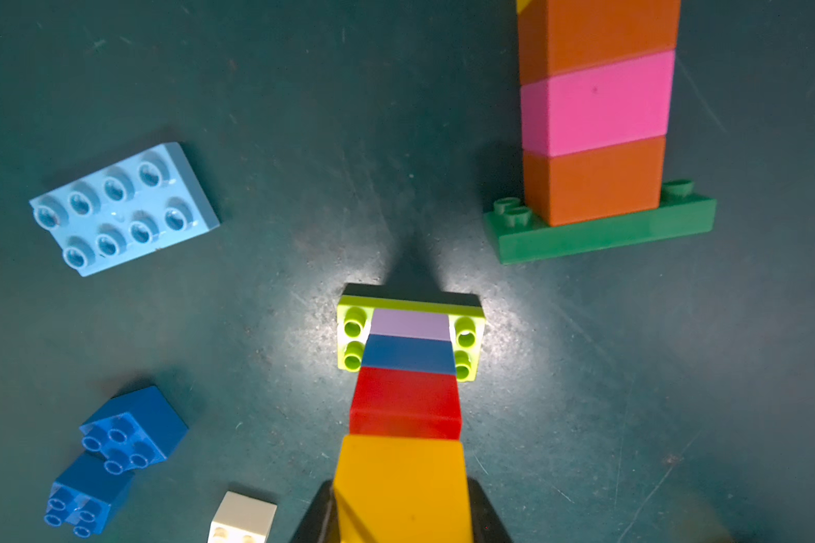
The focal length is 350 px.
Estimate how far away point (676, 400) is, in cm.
17.0
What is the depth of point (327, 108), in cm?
12.8
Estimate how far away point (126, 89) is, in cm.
12.9
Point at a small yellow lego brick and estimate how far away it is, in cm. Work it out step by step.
Position in the image: (402, 496)
Opposite edges: (340, 534), (471, 521)
Apparent size = √((471 − 340)² + (534 − 521)²) = 132 px
Real size ≈ 3.0 cm
Distance from the camera = focal length × real size / apparent size = 350 × 3.0 / 132 = 8.0 cm
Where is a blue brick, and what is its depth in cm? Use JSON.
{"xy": [136, 208], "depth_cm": 13.7}
